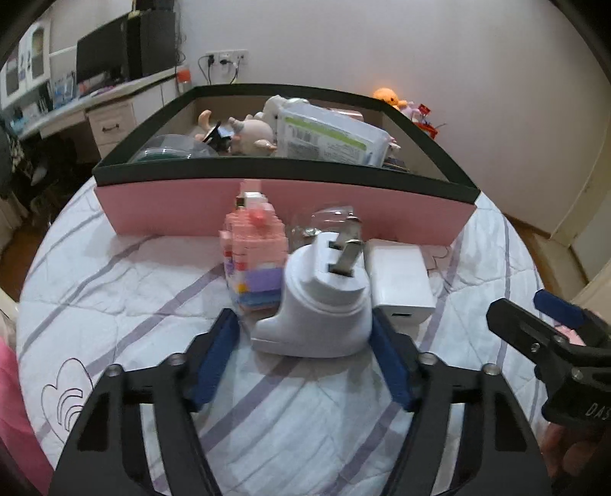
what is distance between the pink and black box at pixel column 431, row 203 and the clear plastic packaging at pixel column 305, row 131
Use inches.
4.3in
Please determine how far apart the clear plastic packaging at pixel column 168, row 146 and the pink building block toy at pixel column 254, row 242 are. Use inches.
3.9in
